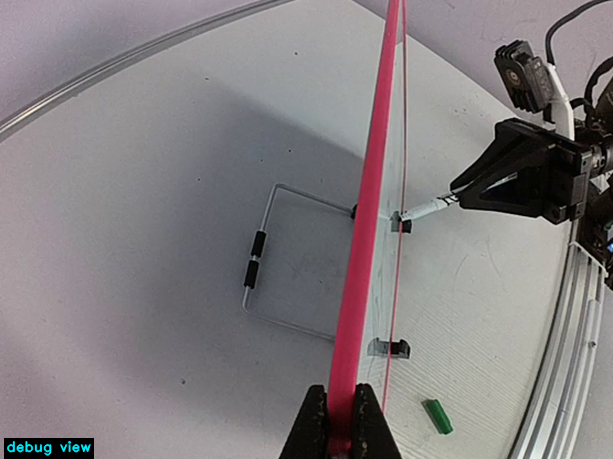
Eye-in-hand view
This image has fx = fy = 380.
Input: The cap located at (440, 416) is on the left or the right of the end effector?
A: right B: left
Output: A
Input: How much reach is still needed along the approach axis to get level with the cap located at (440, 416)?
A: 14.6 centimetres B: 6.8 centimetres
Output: A
